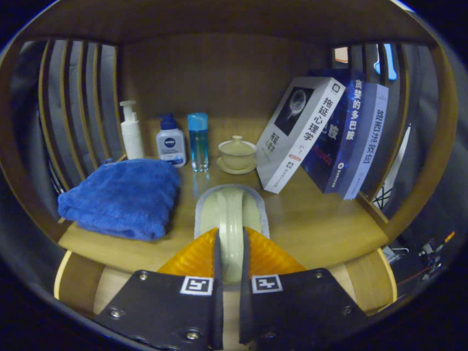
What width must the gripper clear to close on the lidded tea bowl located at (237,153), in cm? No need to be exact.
The lidded tea bowl located at (237,153): about 7 cm.

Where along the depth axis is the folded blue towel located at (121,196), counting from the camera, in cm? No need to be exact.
Somewhere near 21 cm.

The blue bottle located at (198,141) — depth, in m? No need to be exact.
0.36 m, roughly.

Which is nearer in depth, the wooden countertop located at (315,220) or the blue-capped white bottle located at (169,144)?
That's the wooden countertop.

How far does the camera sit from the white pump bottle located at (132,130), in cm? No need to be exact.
I'd estimate 35 cm.

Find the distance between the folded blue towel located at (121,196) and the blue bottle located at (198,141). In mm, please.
Roughly 204 mm in a straight line.

